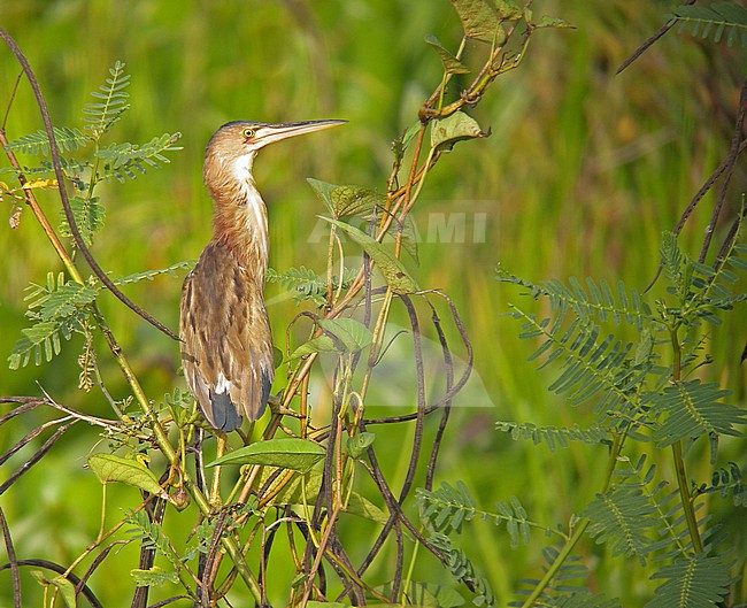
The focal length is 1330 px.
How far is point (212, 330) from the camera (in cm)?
93.5
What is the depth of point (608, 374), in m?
0.868
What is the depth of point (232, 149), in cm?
97.7
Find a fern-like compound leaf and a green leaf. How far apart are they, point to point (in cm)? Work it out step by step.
Fern-like compound leaf: pixel (553, 433), depth ≈ 88.2 cm
Green leaf: pixel (276, 454), depth ≈ 77.9 cm
Gap in the image plane ≈ 17.6 cm
Depth gap = 88.2 - 77.9 = 10.3 cm
Total distance = sqrt(gap in the image plane^2 + depth gap^2) = sqrt(17.6^2 + 10.3^2) = 20.4 cm
